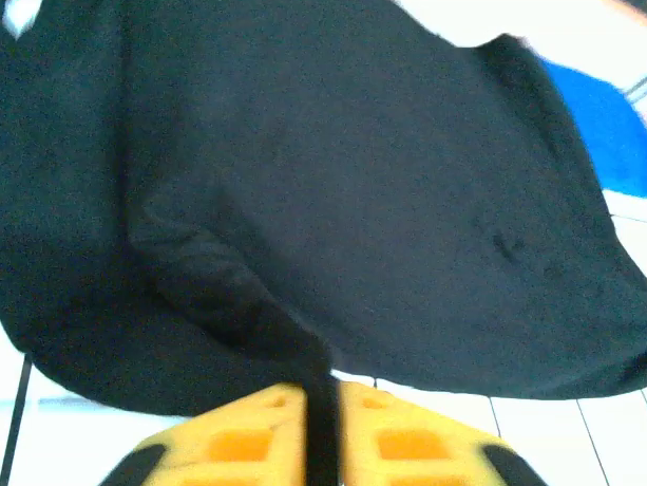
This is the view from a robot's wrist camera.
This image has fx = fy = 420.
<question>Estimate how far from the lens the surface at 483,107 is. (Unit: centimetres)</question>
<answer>38.8</answer>
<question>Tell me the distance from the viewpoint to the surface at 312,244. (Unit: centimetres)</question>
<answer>27.9</answer>
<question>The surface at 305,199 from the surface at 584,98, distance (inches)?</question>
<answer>21.9</answer>
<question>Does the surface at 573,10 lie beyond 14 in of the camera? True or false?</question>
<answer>true</answer>
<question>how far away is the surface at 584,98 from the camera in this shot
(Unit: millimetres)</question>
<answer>625</answer>
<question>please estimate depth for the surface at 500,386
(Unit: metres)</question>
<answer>0.312</answer>
